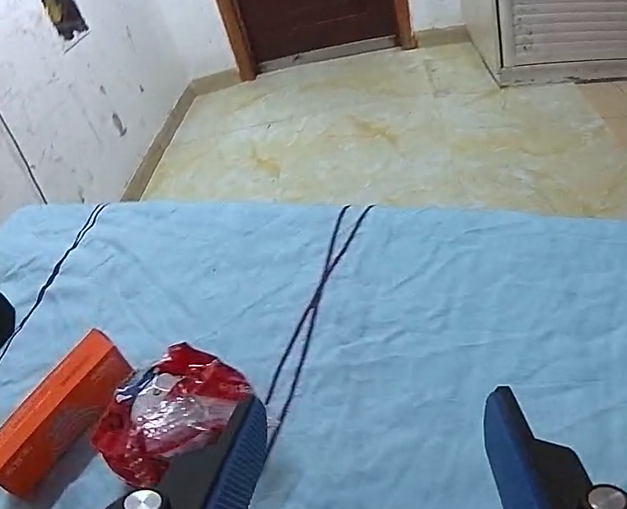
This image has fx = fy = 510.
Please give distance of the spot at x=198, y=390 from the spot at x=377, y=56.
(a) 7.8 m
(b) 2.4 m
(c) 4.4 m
(b) 2.4 m
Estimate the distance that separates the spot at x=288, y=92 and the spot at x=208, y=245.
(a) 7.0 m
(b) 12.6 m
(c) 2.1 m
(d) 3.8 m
(c) 2.1 m
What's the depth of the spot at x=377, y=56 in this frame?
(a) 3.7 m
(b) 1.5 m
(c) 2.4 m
(c) 2.4 m
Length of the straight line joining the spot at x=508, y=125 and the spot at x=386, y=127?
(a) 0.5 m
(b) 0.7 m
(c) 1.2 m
(a) 0.5 m
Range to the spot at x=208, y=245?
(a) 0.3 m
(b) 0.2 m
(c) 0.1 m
(a) 0.3 m
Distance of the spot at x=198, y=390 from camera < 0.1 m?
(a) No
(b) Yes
(a) No
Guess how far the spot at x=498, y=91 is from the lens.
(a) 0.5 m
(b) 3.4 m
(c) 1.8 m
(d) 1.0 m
(c) 1.8 m
